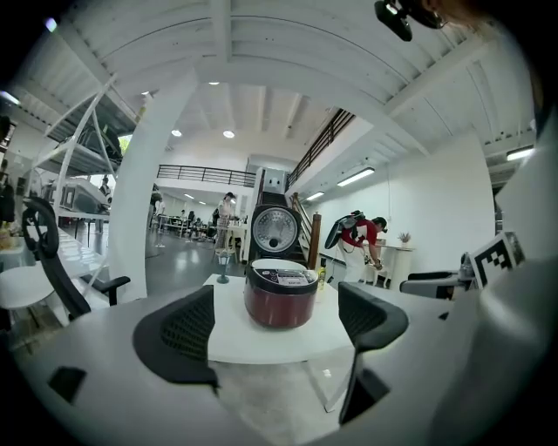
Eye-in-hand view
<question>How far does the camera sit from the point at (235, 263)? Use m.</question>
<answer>It's 2.62 m away.</answer>
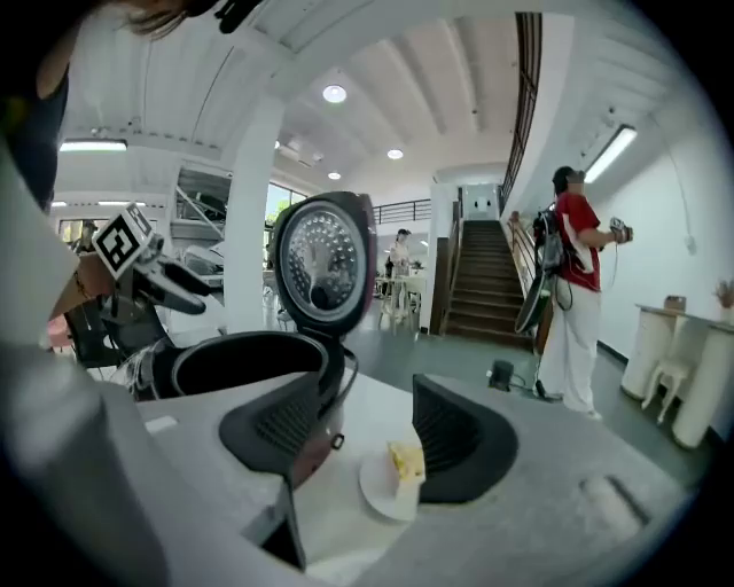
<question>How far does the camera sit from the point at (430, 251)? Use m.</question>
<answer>It's 2.18 m away.</answer>
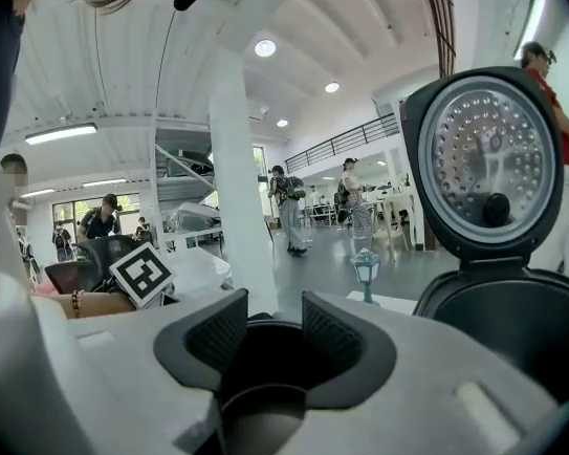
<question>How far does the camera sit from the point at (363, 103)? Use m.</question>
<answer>It's 4.34 m away.</answer>
